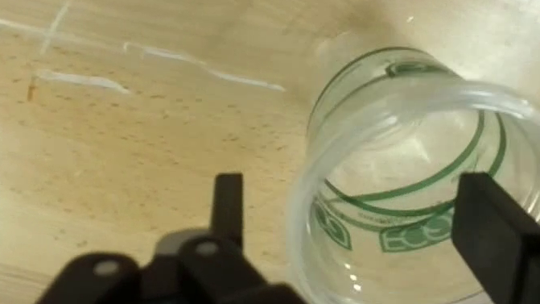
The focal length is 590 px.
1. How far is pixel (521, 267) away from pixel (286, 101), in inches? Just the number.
6.9
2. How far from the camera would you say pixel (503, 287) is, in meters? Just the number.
0.136
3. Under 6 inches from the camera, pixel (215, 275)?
yep
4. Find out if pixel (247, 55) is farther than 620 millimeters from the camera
nope
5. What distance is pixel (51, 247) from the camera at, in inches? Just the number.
12.4
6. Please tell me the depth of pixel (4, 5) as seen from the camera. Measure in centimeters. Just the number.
25.9
